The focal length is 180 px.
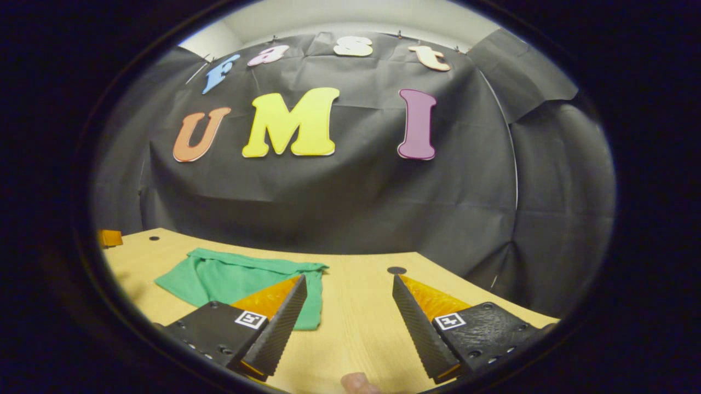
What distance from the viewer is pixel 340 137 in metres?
0.537

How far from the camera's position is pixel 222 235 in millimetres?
515

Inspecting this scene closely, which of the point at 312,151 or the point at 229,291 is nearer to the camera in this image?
the point at 229,291

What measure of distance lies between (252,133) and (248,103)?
7.31 inches

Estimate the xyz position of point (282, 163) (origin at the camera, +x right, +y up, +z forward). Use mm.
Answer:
(-226, 141, 531)

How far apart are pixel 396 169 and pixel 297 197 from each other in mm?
337

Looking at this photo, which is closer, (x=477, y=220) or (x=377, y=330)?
(x=377, y=330)

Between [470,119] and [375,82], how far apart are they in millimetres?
431

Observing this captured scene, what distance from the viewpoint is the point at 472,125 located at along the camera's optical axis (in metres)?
0.541

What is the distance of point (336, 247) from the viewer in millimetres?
579

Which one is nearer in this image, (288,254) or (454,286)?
(454,286)

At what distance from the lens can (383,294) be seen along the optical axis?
31.7cm

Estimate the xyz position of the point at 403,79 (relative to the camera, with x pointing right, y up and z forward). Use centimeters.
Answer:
(22.1, 59.5, 54.8)

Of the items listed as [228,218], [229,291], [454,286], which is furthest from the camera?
[228,218]

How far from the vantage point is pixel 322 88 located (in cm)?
53.1

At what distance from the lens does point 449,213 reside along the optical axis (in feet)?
1.883

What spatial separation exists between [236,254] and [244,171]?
12.42 inches

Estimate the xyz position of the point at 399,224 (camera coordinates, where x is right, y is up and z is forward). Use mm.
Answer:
(164, -87, 587)

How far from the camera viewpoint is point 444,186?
57.3 centimetres

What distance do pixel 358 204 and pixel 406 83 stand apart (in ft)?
1.985

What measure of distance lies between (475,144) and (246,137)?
0.882 metres

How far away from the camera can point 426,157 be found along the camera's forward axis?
0.558 metres

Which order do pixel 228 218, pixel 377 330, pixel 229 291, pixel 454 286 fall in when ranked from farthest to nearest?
pixel 228 218, pixel 454 286, pixel 229 291, pixel 377 330
